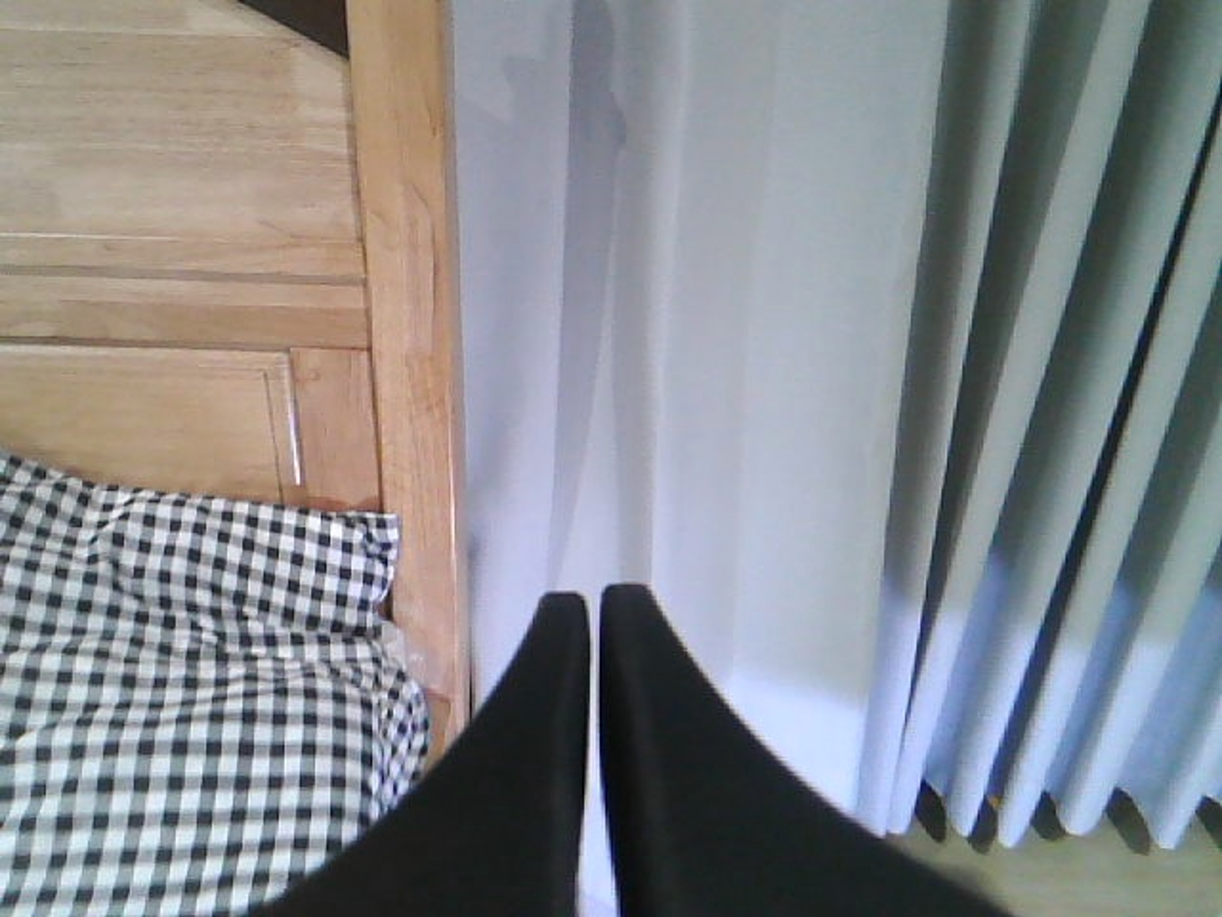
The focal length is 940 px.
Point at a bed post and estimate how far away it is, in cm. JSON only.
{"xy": [400, 289], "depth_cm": 71.5}
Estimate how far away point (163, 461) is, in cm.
79.1
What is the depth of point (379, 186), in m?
0.685
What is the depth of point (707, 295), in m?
0.807
